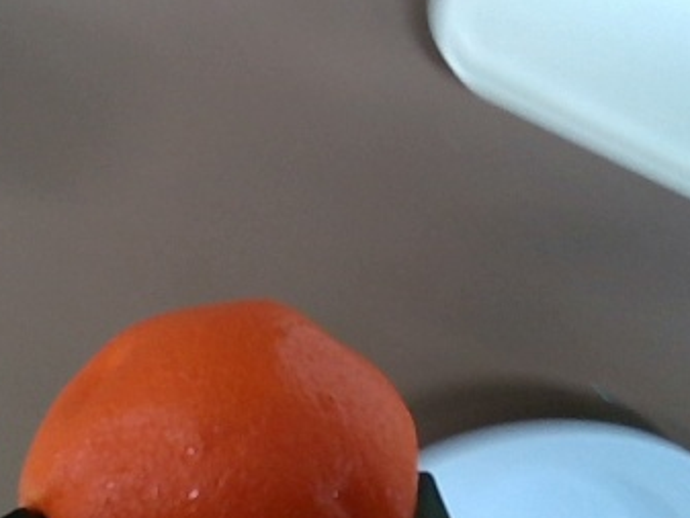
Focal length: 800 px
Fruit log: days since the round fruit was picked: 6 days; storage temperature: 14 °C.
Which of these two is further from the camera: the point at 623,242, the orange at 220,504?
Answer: point at 623,242
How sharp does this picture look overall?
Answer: It's rather soft and grainy, with much of the scene out of focus.
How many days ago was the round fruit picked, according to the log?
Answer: The log says it was picked 6 days ago.
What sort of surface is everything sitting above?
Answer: A plain brownish-grey surface
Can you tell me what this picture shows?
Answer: A close-up of a shiny orange-red fruit, apparently held by a gripper, above a brownish surface with two whitish objects partly in view.
